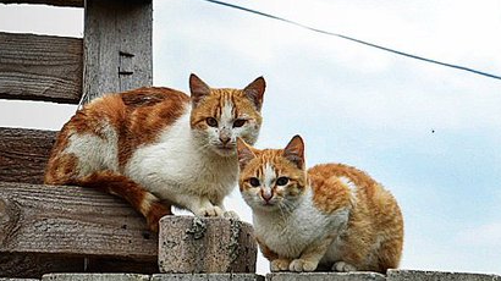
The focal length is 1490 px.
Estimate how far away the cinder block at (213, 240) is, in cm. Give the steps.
Endpoints: (157, 245), (256, 245)
Actual size ≈ 27.6 cm
Size in the image = 256 - 157 = 99 px
Distance = focal length × actual size / size in the image = 1490 × 27.6 / 99 = 415.4 cm
